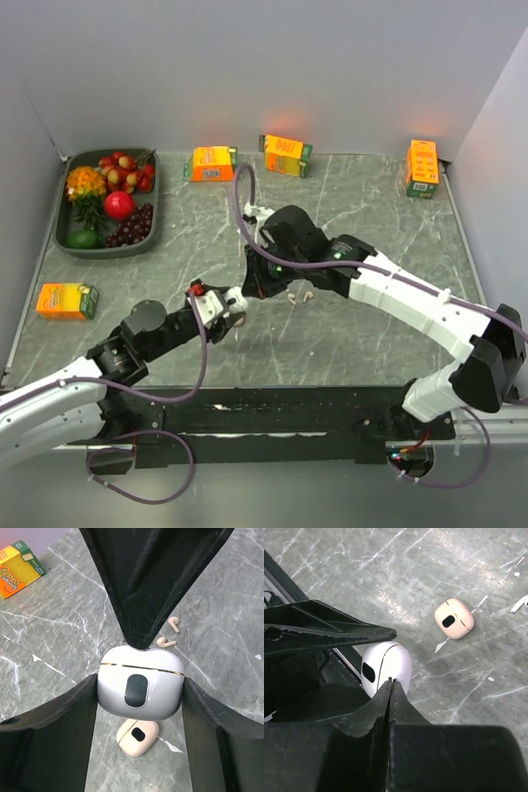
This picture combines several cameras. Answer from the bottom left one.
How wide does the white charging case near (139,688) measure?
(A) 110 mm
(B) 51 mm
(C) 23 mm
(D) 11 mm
B

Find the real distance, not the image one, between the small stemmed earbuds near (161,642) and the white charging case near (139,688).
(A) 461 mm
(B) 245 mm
B

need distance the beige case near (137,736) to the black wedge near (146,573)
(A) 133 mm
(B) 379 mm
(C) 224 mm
C

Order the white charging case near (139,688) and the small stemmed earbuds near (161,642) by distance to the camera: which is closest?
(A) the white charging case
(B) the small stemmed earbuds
A

